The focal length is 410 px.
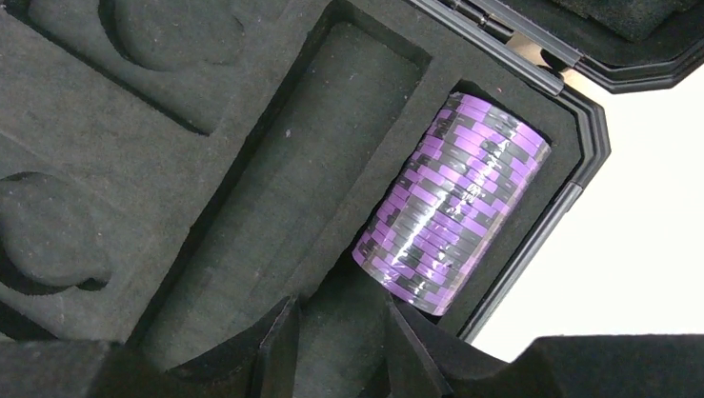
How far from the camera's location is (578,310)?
20.0cm

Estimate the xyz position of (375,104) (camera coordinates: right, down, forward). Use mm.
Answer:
(9, -37, 163)

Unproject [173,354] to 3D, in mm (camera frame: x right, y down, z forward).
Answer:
(-75, 66, 173)

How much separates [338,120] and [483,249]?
0.073 m

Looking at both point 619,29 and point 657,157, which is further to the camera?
point 657,157

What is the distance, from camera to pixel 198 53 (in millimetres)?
155

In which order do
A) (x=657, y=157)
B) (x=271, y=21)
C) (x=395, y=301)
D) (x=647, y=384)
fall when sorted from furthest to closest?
(x=657, y=157) > (x=271, y=21) > (x=395, y=301) > (x=647, y=384)

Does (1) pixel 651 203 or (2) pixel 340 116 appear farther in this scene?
(1) pixel 651 203

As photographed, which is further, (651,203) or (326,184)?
(651,203)

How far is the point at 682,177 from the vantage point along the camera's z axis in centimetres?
19.2

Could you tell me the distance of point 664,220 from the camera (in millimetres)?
194

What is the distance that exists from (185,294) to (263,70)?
0.097 metres

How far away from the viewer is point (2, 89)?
5.78 inches

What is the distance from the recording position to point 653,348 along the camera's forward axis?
34 millimetres

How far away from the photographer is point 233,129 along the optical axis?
0.144 meters

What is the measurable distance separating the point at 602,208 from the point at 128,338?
0.696 feet

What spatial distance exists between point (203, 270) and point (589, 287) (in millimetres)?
178

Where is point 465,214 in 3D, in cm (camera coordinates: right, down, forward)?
(3.5, 0.5, 12.9)

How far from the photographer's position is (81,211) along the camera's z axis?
170mm

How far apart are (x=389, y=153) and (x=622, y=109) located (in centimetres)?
12.3

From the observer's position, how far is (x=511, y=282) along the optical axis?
5.88 inches

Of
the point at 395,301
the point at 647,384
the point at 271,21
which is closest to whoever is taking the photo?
the point at 647,384
